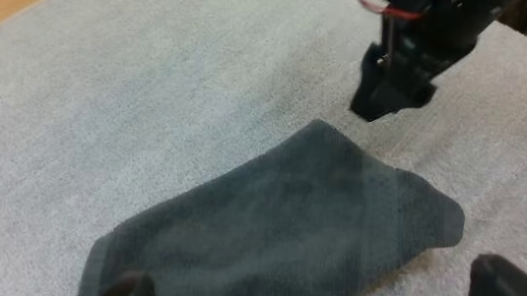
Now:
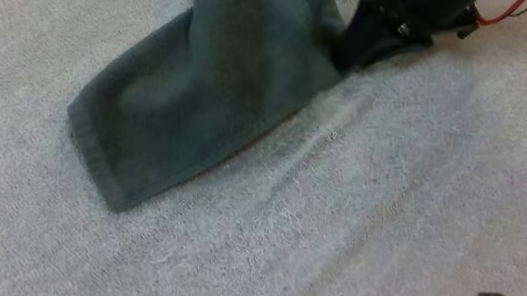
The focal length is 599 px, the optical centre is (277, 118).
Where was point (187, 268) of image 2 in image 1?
out of view
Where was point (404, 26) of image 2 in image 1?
moved
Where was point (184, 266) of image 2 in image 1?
out of view
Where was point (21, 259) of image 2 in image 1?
out of view
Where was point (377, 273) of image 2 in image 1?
out of view
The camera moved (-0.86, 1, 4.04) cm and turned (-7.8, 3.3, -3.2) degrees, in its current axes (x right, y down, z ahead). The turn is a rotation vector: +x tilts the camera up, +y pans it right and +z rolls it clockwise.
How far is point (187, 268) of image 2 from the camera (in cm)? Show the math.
Match in image 1: out of view, so can't triangulate
Depth by eye ≈ 41.6 cm
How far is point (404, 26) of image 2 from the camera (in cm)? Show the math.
Match in image 1: it moved, so can't triangulate
Depth by eye ≈ 43.3 cm
